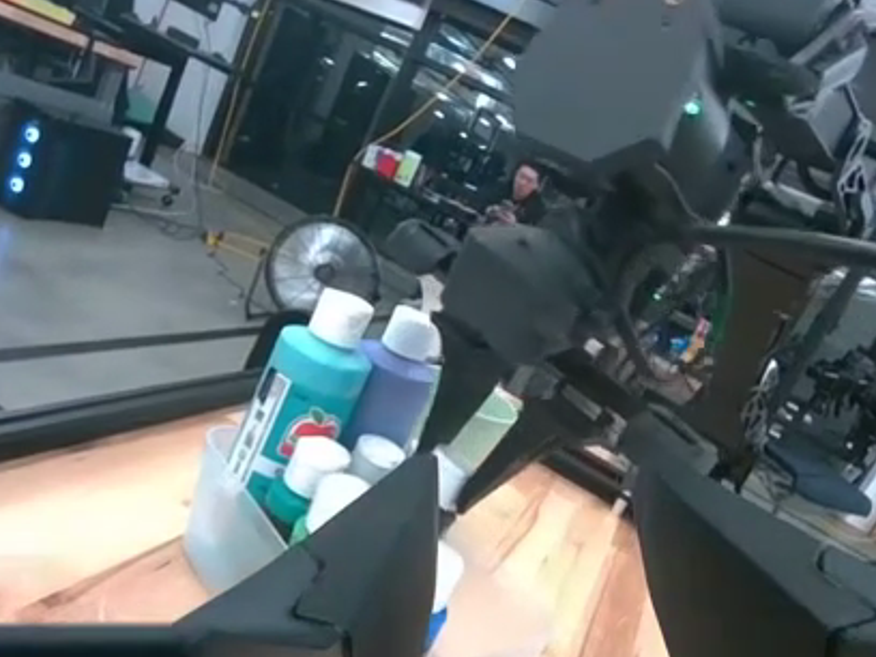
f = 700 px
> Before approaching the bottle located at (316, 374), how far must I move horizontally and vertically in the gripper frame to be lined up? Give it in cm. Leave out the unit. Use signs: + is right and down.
[-9.3, 6.6]
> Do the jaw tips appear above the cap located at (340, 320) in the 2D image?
no
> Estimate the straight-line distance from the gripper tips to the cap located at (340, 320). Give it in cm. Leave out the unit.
25.4
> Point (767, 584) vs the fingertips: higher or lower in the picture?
lower
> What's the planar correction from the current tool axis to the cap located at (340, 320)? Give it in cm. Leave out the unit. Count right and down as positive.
[-8.3, 4.3]
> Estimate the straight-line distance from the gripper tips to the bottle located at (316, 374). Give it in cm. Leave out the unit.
24.8
